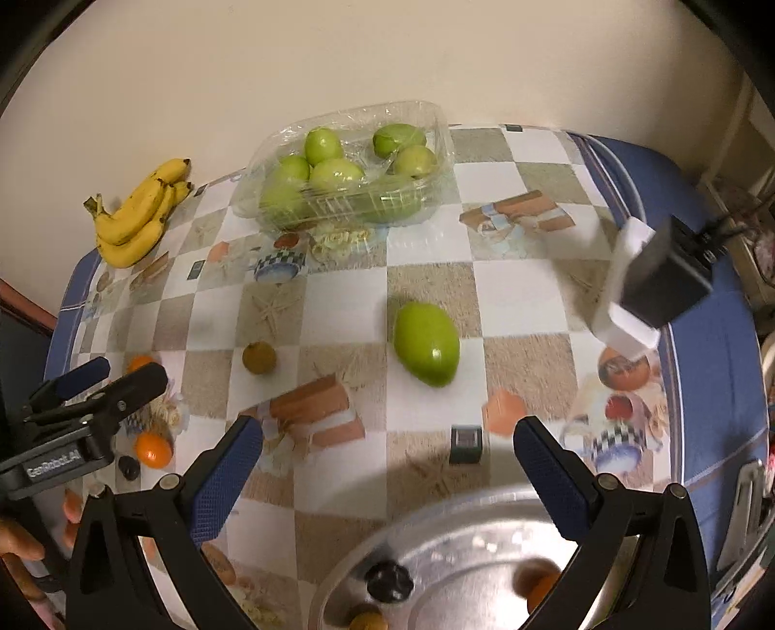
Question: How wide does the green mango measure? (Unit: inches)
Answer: 1.6 inches

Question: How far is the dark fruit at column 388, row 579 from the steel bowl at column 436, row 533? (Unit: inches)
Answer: 1.7 inches

